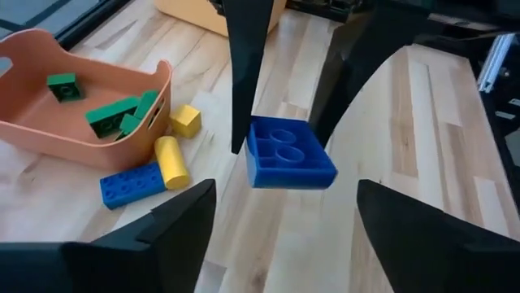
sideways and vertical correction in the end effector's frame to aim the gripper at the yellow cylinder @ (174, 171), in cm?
11.2 centimetres to the left, then 7.2 centimetres down
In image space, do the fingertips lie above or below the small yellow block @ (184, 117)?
Below
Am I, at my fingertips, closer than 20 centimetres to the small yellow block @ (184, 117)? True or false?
False
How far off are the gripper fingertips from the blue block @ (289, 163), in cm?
1.3 centimetres
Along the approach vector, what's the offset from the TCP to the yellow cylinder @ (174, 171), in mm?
179 millimetres
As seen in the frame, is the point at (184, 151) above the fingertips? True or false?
True
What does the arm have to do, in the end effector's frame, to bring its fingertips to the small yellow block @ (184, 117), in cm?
11.2 centimetres to the left, then 2.4 centimetres down, then 24.1 centimetres forward
